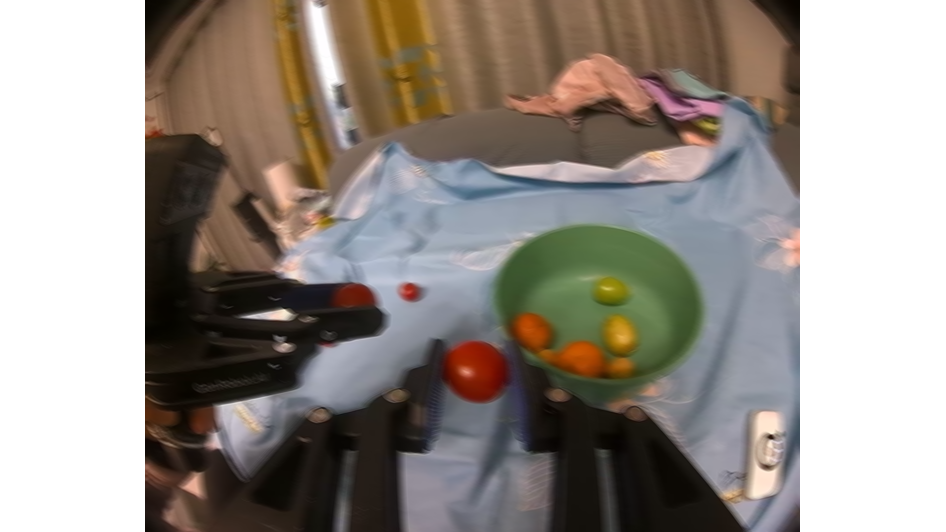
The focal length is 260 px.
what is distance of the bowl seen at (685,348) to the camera approximately 5.5 inches
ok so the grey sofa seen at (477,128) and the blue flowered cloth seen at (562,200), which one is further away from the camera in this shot the grey sofa
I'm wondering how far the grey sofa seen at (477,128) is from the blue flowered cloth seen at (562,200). approximately 11.2 inches
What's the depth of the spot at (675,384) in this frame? approximately 7.1 inches
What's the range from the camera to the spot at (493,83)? approximately 33.6 inches
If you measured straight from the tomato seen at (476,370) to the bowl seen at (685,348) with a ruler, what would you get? approximately 6.4 inches
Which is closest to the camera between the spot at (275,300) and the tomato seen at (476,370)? the tomato seen at (476,370)
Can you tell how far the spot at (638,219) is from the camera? approximately 15.3 inches
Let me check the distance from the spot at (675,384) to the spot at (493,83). approximately 42.7 inches
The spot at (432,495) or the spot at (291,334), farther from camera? the spot at (432,495)
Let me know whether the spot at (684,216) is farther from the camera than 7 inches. yes
